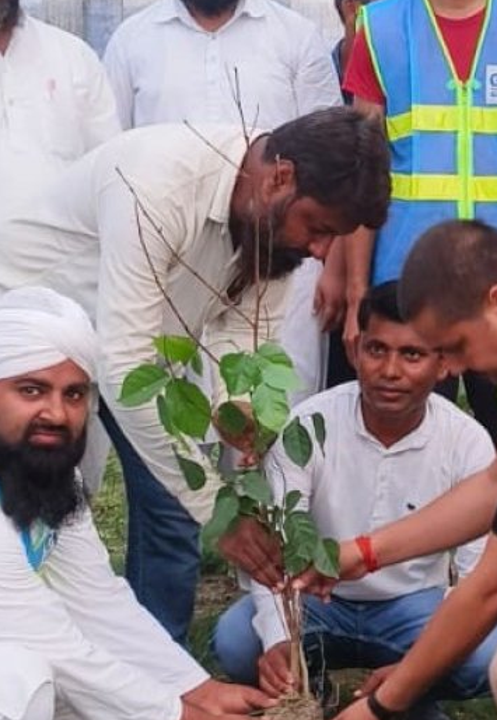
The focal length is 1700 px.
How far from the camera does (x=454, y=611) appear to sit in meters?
3.55

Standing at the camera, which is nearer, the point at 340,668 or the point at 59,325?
the point at 59,325

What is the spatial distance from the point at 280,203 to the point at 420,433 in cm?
91

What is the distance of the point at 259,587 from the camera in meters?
4.42

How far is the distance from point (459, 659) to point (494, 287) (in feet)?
2.87

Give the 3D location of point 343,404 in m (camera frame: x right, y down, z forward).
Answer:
(0.26, 0.12, 4.57)

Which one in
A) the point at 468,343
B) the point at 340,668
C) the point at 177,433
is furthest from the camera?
the point at 340,668

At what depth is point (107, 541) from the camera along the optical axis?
635 cm

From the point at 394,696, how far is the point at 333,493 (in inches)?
36.5

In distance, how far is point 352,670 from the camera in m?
5.02

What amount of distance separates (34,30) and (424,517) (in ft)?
6.27

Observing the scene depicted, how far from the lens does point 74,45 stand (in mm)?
5090

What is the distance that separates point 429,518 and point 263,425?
26.1 inches

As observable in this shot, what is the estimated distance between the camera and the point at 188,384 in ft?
12.8

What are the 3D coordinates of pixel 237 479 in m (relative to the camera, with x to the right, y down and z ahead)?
(-0.03, 0.28, 3.99)

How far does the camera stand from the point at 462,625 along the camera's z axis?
3564 mm

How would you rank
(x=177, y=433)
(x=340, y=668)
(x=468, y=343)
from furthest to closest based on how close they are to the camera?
(x=340, y=668) → (x=177, y=433) → (x=468, y=343)

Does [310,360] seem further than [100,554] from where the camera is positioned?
Yes

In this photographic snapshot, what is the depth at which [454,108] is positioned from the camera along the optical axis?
4817 mm

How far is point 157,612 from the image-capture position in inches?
193

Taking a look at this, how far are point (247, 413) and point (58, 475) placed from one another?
538 millimetres

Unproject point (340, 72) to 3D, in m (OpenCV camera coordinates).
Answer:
(0.33, -1.01, 6.07)
